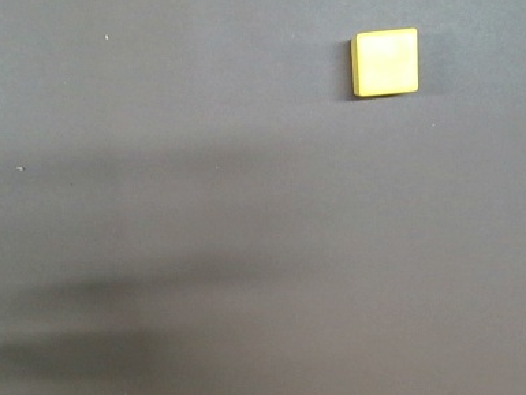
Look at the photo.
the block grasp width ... 5 cm.
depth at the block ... 44 cm.
